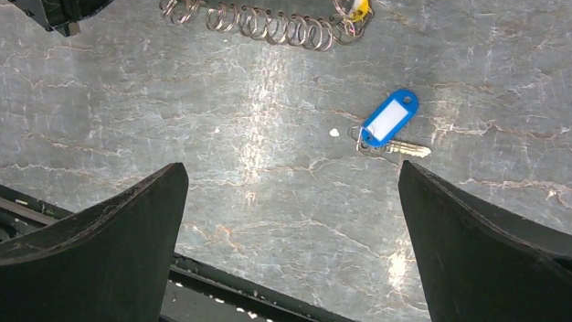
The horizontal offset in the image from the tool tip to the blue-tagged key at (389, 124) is 7.0cm to the right.
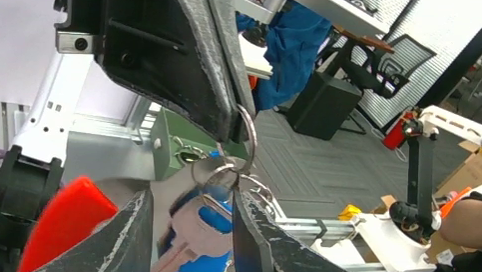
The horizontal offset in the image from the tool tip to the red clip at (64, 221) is 4.1cm to the left.
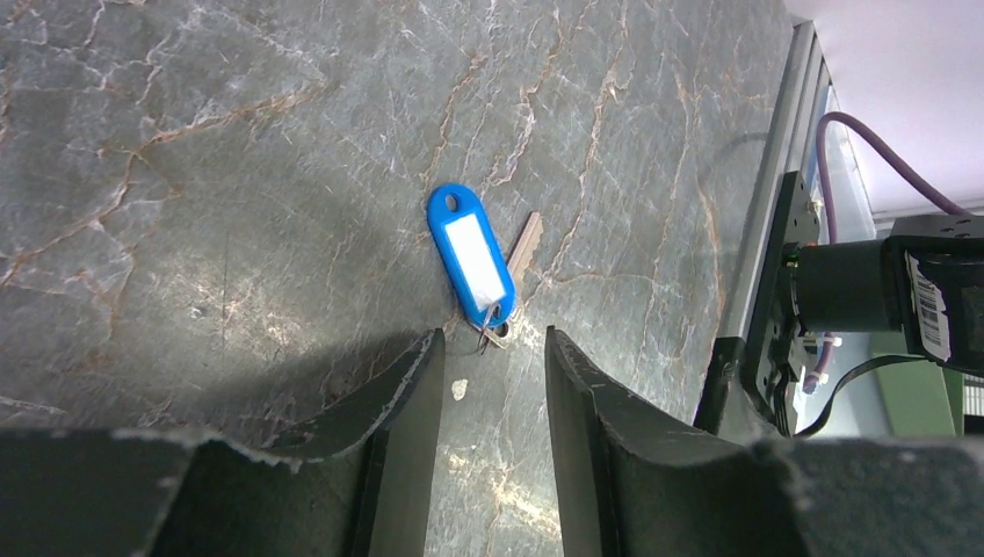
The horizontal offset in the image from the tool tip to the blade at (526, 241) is 1.1cm to the right.
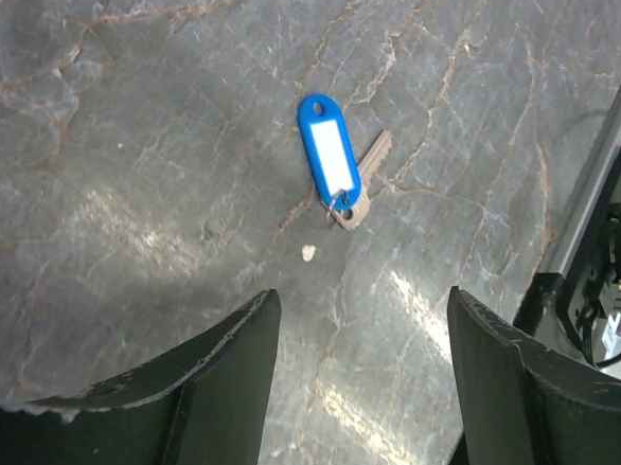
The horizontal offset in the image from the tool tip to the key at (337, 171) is 1.1cm to the left.
